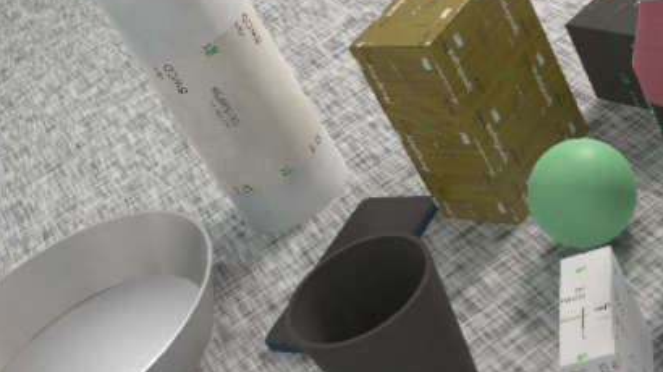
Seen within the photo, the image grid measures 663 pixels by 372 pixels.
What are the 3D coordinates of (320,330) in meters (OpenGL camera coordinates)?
(-0.005, -0.077, -0.681)

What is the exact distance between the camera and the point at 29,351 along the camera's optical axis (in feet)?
3.178

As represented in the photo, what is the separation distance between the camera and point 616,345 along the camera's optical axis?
589 mm

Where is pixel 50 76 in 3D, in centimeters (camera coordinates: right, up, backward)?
(-30.2, 11.9, -142.3)

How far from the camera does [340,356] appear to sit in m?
0.627

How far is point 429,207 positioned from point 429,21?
0.493 ft

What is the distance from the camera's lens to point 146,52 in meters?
0.869

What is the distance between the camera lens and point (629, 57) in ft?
2.666

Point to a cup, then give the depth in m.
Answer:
(398, 358), 0.629 m

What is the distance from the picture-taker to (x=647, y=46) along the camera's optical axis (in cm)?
63.6

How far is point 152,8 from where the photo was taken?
2.769 ft

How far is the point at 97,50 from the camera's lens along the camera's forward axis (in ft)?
4.660

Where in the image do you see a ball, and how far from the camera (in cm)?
(582, 193), 71.3 cm

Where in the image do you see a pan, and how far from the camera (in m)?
[73, 363], 0.927 m
